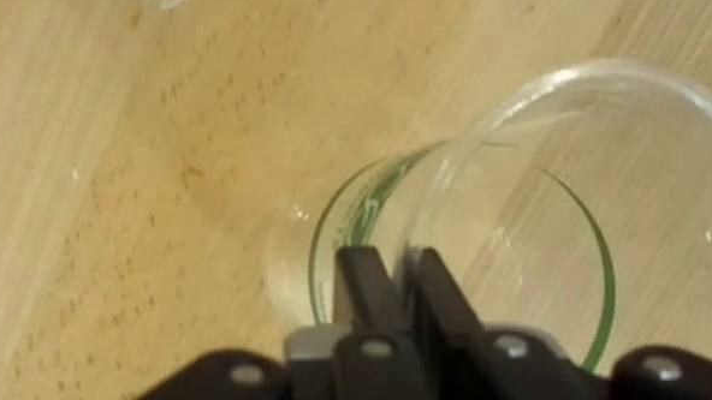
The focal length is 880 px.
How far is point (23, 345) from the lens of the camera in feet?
0.988

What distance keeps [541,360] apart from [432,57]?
7.88 inches

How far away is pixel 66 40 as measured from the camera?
0.289 m

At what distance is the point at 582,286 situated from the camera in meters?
0.326

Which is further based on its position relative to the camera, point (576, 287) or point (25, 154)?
point (576, 287)

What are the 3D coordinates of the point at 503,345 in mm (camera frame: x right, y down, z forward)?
(21, 21, 130)

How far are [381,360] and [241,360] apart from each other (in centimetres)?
2.0

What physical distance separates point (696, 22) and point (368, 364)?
252mm

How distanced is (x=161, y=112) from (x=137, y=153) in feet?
0.053

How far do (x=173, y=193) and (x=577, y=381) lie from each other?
0.205m

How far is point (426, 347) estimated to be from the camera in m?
0.146

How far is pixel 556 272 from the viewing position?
0.325m

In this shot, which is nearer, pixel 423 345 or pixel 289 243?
pixel 423 345

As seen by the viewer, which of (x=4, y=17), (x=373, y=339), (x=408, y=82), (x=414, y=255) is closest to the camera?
(x=373, y=339)

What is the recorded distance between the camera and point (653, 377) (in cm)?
12.1

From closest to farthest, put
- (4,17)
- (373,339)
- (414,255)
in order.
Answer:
1. (373,339)
2. (414,255)
3. (4,17)

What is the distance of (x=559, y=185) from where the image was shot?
0.321 m

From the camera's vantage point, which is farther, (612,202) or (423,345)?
(612,202)

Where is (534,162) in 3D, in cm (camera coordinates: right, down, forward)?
(6.1, -1.2, 31.8)

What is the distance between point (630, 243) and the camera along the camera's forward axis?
32.8 centimetres

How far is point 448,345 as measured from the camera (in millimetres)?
137

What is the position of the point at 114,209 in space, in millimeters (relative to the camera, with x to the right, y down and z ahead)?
(-84, 3, 301)

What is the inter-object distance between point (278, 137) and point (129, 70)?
55mm
